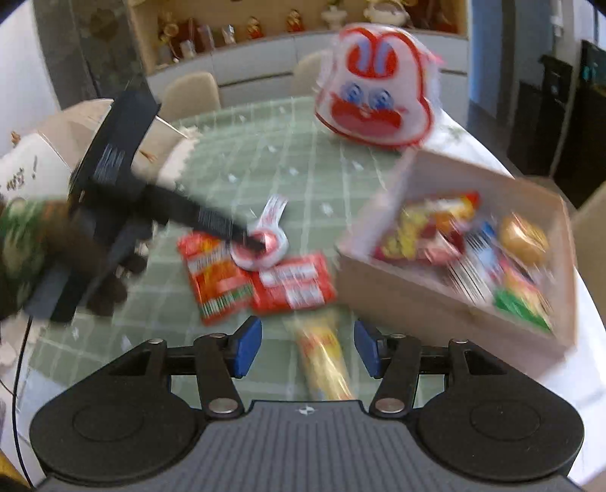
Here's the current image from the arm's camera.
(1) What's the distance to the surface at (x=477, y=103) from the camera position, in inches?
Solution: Approximately 102.0 in.
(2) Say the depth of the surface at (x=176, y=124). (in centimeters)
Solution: Approximately 64.8 cm.
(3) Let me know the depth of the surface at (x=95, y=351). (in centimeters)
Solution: Estimated at 24.1 cm.
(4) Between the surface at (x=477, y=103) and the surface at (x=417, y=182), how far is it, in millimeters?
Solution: Around 3441 mm.
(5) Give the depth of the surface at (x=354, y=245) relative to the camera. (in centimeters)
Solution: 22.7 cm or so.
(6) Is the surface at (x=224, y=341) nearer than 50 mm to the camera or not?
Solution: No.
